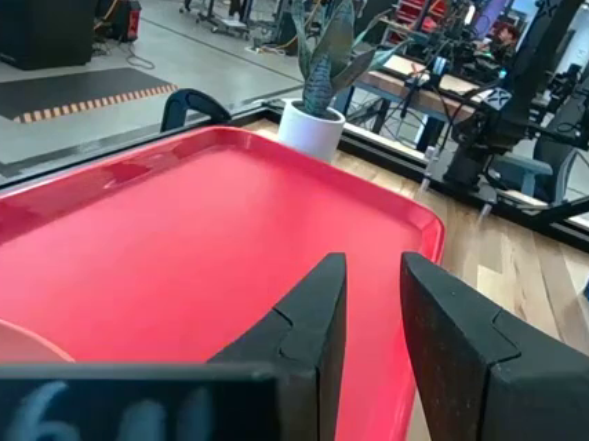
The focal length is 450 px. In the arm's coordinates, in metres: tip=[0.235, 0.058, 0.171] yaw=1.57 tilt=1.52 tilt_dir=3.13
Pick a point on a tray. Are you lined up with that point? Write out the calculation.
Tray: pixel (135, 257)
Spot straight below the gripper: below the image
Gap right in the image ~ -0.133 m
Gap up in the image ~ 0.230 m
Image right, in the arm's axes = (cos(yaw), sin(yaw)) = (cos(1.57), sin(1.57)) = (0.001, 1.000)
Image up, in the arm's axes = (-sin(yaw), cos(yaw)) = (-1.000, 0.001)
Move = gap right * image right + gap up * image up = -0.133 * (0.001, 1.000) + 0.230 * (-1.000, 0.001) = (-0.230, -0.133) m
New position = tip + move = (0.235, 0.058) + (-0.230, -0.133) = (0.005, -0.075) m
Length of the move = sqrt((-0.230)**2 + (-0.133)**2) = 0.266 m
Lined up (within 0.02 m)? 0.266 >= 0.02, so no
